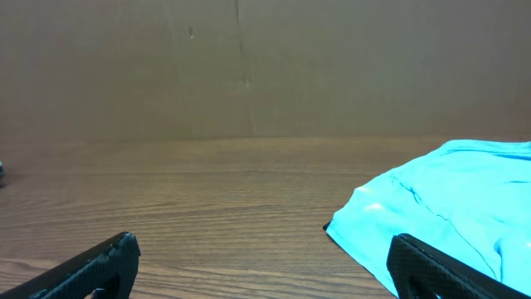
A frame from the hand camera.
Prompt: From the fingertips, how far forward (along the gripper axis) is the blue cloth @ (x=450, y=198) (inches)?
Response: ~9.2 inches.

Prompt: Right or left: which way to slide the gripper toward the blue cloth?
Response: Right.

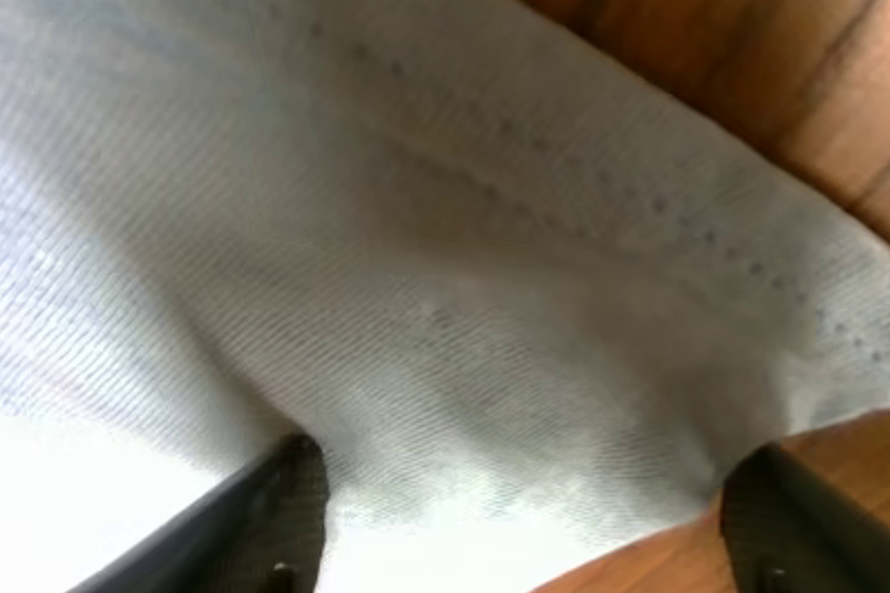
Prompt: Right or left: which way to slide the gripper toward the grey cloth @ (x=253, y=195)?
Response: Left.

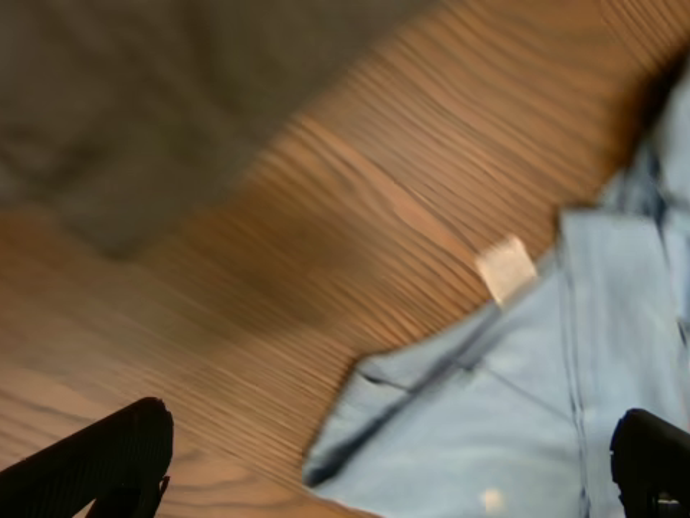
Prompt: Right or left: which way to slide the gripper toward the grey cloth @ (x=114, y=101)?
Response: Left.

